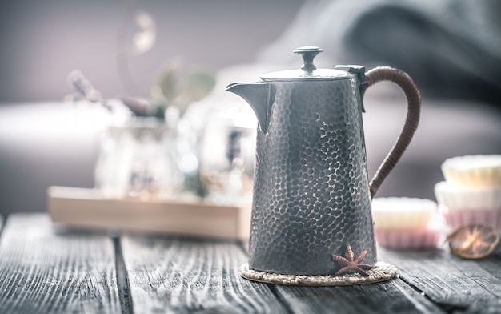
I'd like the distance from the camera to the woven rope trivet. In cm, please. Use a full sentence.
In camera coordinates, the woven rope trivet has a depth of 103 cm.
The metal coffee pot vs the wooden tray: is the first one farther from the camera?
No.
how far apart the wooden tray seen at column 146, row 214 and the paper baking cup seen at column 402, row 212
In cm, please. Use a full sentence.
The Euclidean distance from the wooden tray seen at column 146, row 214 to the paper baking cup seen at column 402, row 212 measures 34 cm.
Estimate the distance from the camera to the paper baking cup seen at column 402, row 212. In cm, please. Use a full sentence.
The z-distance from the camera to the paper baking cup seen at column 402, row 212 is 123 cm.
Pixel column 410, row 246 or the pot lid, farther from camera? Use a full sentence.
Of pixel column 410, row 246 and the pot lid, the one with the larger depth is pixel column 410, row 246.
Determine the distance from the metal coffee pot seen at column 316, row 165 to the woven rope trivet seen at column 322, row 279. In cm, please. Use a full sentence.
The distance of the metal coffee pot seen at column 316, row 165 from the woven rope trivet seen at column 322, row 279 is about 10 cm.
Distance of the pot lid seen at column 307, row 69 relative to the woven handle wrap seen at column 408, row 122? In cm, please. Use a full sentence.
From the woven handle wrap seen at column 408, row 122 to the pot lid seen at column 307, row 69 it is 12 cm.
